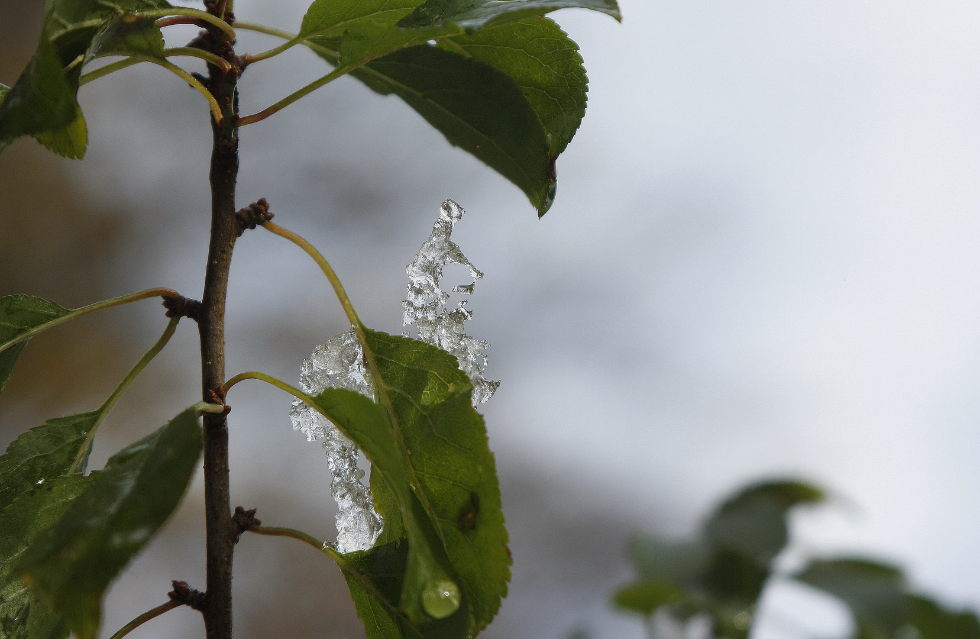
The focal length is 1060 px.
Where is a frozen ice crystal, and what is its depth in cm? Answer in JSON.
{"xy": [356, 376], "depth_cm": 19.5}
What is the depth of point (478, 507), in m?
0.164
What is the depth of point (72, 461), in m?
0.185
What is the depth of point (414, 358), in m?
0.177
